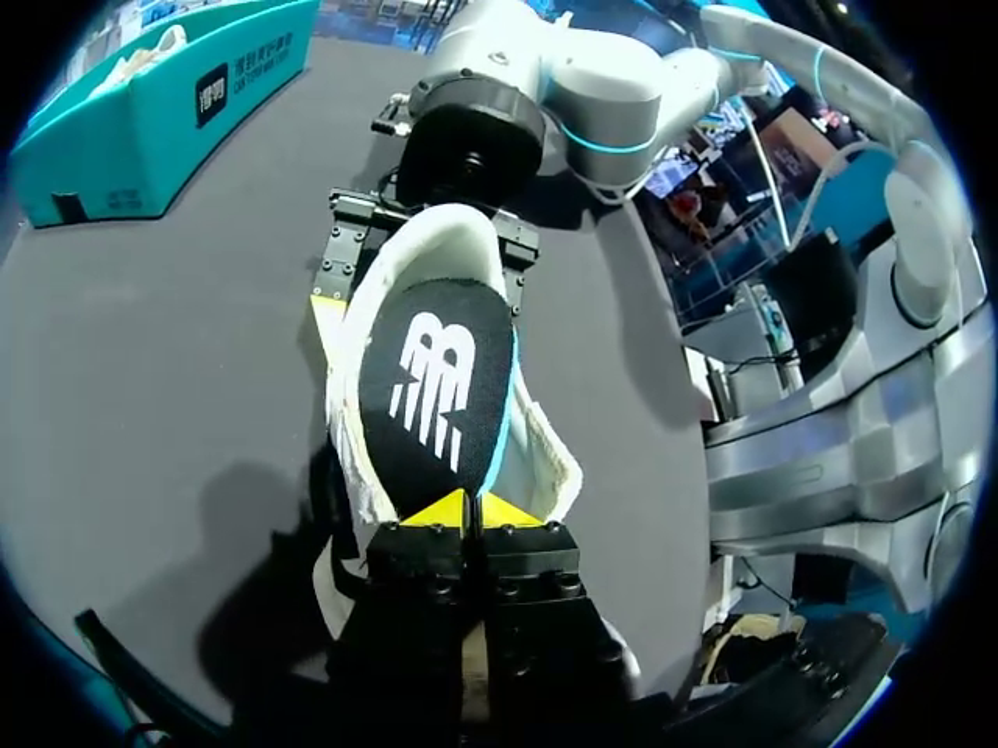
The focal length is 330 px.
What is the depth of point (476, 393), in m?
0.124
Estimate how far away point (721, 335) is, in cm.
94.4
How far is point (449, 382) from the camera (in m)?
0.124
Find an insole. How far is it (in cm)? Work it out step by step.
Location: (442, 349)
Edge pixels: (359, 392), (508, 406)
Size in pixels = √((508 − 359)² + (406 − 392)²) = 150 px
Real size ≈ 5.6 cm
Distance = focal length × real size ÷ size in pixels = 330 × 5.6 ÷ 150 = 12.3 cm
